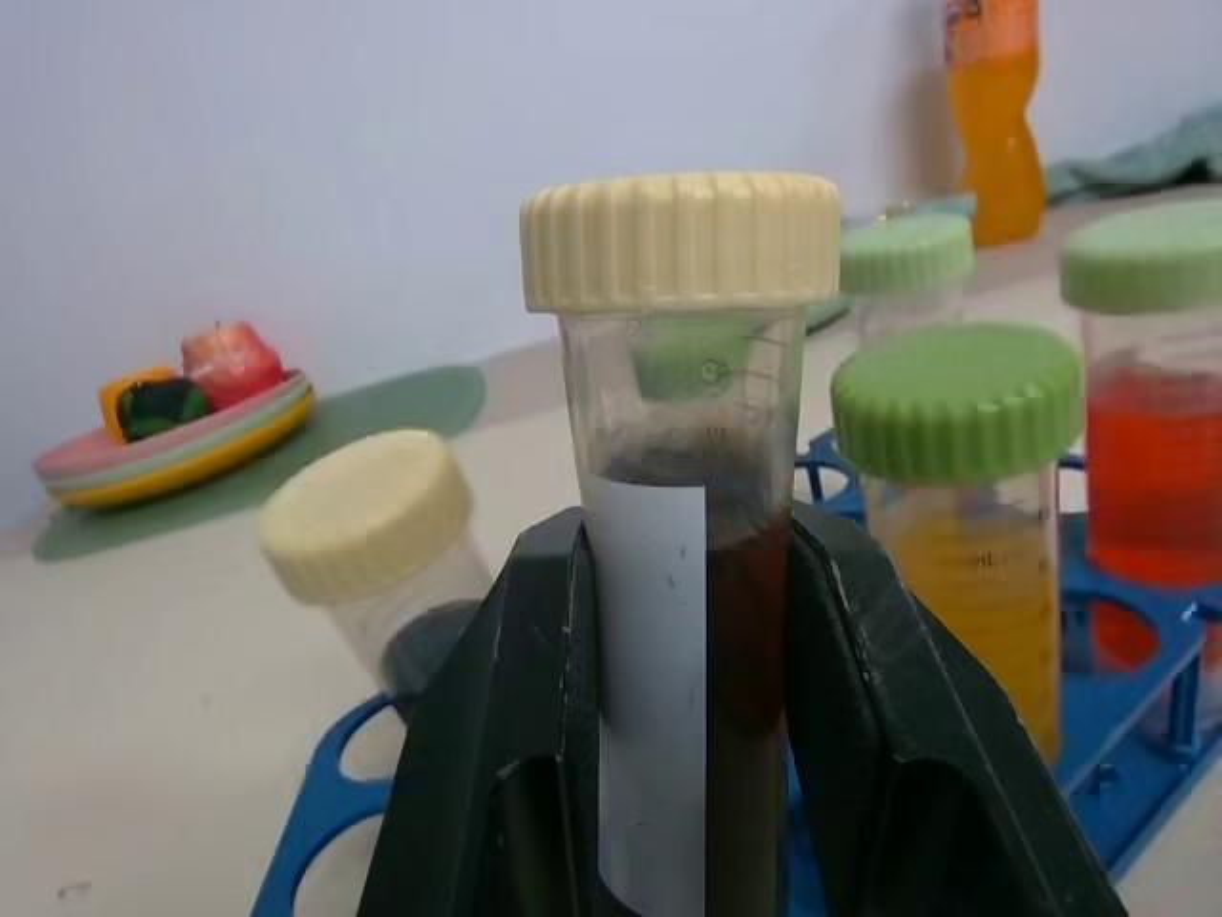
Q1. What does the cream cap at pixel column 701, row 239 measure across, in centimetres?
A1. about 1.2 centimetres

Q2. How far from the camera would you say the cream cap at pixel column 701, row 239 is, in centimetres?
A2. about 6.8 centimetres

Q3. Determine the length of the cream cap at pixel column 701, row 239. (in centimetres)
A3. about 3.2 centimetres

